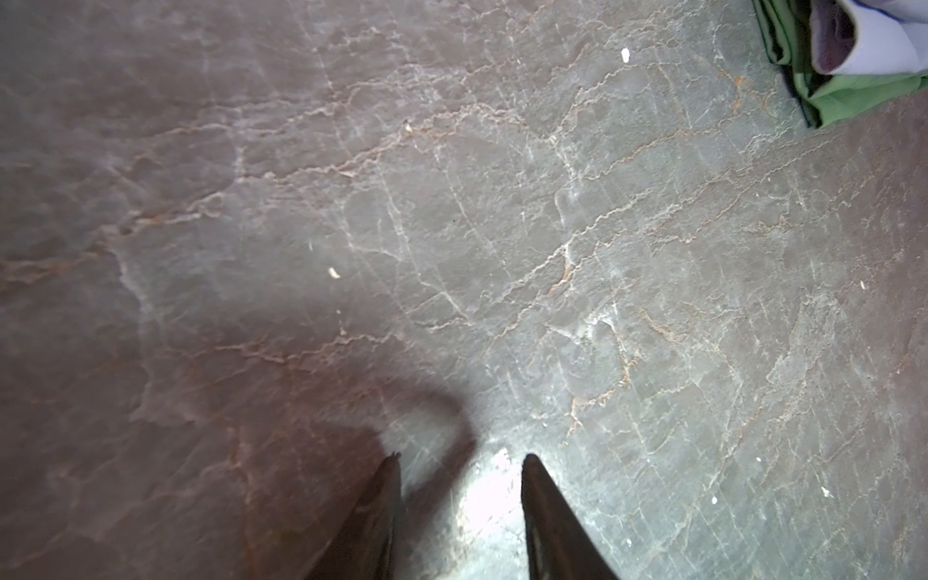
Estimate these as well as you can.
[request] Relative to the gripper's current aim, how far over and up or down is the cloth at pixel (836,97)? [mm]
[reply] right by 250 millimetres and up by 96 millimetres
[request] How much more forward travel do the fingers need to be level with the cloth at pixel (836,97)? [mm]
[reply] 185 millimetres
